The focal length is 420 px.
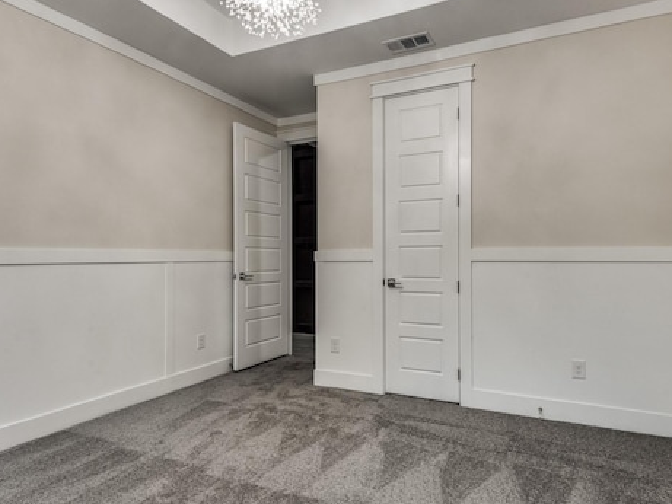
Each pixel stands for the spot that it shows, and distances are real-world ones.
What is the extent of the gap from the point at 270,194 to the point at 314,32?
1.87 metres

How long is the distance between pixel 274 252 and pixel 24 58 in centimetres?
260

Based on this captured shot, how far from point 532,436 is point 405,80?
2.74m

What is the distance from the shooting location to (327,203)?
3.72 meters

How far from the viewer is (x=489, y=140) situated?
119 inches

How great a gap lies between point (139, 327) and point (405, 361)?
2.11 meters

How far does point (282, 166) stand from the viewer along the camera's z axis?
4.78 meters

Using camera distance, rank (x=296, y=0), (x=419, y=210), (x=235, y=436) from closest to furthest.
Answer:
(x=296, y=0) < (x=235, y=436) < (x=419, y=210)

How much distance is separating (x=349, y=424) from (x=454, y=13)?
284 cm

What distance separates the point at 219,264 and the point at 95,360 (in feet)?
4.50

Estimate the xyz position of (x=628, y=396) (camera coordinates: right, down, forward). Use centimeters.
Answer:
(188, 93, 255)

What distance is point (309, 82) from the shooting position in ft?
12.9

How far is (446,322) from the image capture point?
3.18 meters

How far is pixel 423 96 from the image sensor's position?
130 inches

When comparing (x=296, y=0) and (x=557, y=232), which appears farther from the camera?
(x=557, y=232)

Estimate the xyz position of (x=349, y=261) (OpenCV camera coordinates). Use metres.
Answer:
(0.13, 0.08, 3.60)

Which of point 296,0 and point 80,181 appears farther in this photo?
point 80,181

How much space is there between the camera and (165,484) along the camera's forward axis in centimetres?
214

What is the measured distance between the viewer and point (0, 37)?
2616mm

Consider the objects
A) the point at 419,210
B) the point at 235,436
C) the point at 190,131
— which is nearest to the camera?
the point at 235,436

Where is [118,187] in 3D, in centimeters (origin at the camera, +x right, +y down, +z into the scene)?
(-161, -49, 328)

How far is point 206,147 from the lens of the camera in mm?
4037

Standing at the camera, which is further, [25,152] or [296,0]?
[25,152]
